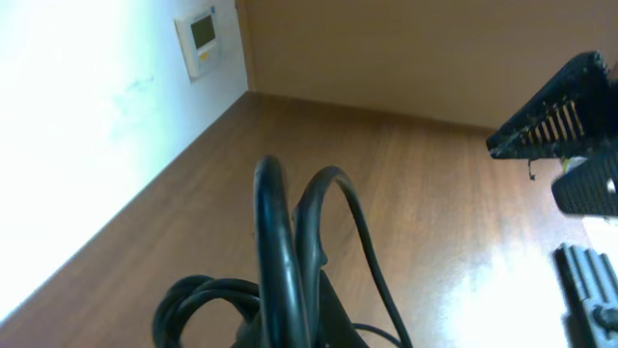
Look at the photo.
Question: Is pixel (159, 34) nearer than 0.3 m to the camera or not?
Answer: No.

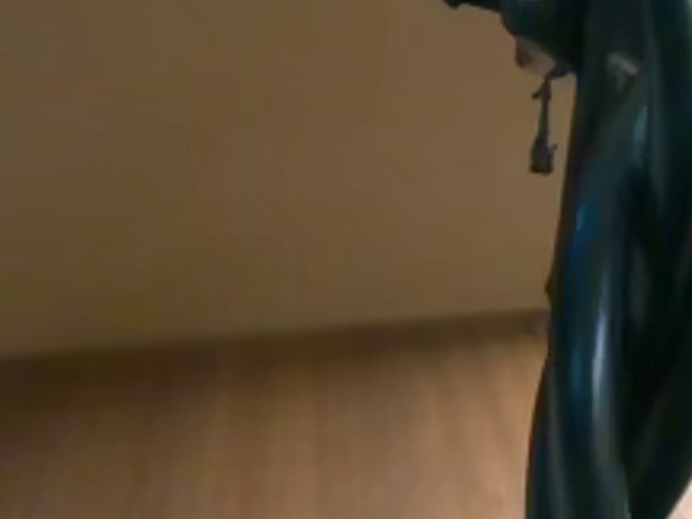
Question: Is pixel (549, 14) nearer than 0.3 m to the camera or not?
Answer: Yes.

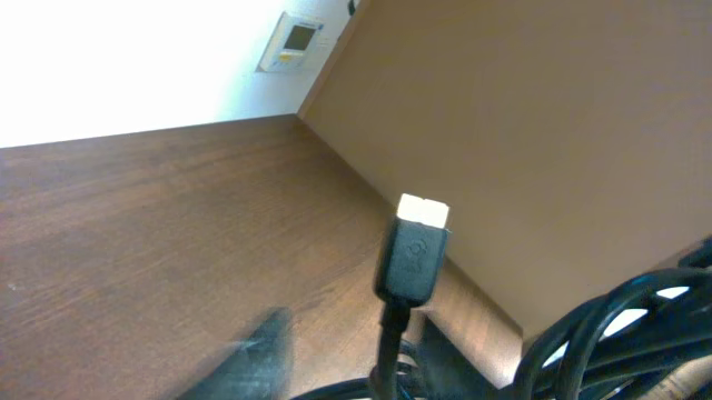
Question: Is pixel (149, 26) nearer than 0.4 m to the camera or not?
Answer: No.

